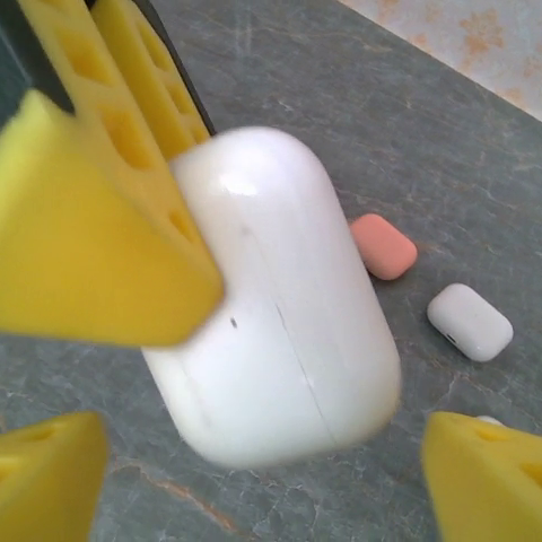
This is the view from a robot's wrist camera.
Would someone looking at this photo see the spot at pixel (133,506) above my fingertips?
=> no
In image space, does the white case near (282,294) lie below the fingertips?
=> no
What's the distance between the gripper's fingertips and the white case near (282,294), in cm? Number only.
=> 3.9
